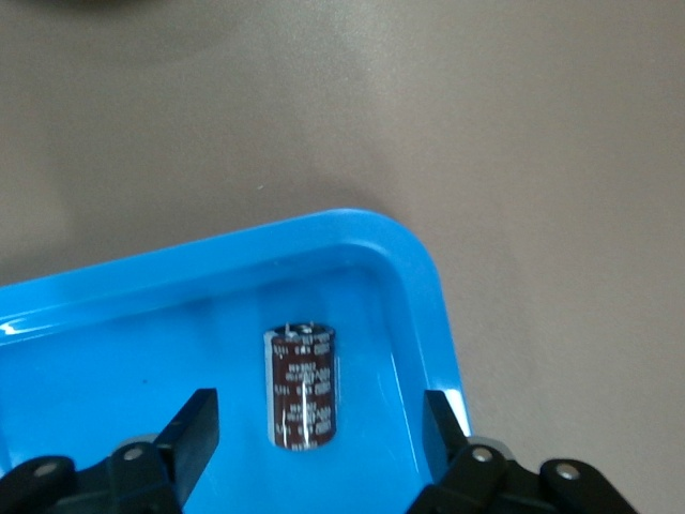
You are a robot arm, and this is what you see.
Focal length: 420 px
How much should the end effector move right or left, up or down, and forward or back to get to the dark capacitor at column 303, row 387 (millimetres)?
Answer: left: 7mm; up: 9mm; forward: 10mm
teleop check: sideways distance from claw to the tray at column 128, row 321?
A: left: 91mm B: right: 91mm
Answer: A
Is the tray at column 128, row 321 still farther away than 80mm along the line the tool tip is pointing?
A: No B: Yes
Answer: A
How far vertically does the tray at column 128, row 321 sit from the gripper's forward line, in the gripper's own frame?
A: up: 32mm B: down: 32mm
Answer: A
